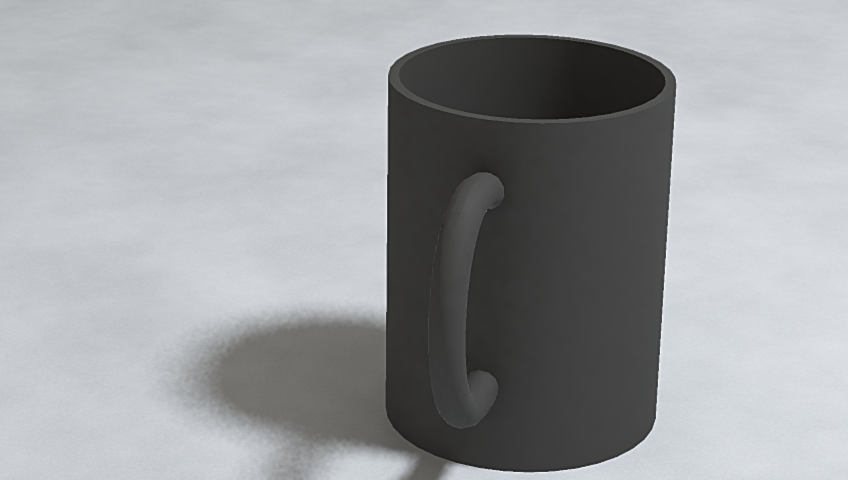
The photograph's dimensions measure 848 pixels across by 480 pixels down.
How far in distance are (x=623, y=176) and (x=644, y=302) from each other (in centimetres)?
4.3

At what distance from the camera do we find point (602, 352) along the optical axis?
58.6cm

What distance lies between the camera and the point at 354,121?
0.87 meters

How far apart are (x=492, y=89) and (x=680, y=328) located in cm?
11.2

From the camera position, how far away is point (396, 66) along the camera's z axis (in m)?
0.60

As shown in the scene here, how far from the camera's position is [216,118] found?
0.87 meters

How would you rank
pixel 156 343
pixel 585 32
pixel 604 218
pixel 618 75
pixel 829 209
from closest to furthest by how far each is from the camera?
pixel 604 218 < pixel 618 75 < pixel 156 343 < pixel 829 209 < pixel 585 32

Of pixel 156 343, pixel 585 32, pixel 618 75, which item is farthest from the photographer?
pixel 585 32

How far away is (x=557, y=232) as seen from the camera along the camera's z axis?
0.57m

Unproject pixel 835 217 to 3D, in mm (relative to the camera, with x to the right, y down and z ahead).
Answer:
(153, -8, 780)

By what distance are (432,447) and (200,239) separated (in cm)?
18.0

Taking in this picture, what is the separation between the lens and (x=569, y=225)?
56.7cm

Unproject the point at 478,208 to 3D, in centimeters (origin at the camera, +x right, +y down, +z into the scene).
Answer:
(1.4, -0.8, 54.5)

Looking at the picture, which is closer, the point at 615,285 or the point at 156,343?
the point at 615,285

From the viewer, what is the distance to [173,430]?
24.22 inches

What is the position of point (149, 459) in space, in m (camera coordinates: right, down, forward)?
(-0.078, 0.063, 0.599)

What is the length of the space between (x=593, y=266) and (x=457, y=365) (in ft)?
0.17

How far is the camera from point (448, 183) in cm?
56.9

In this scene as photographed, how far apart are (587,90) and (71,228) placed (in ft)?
0.73

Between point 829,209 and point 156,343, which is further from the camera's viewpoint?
point 829,209

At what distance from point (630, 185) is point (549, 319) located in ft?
0.14

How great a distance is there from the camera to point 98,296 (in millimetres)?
704
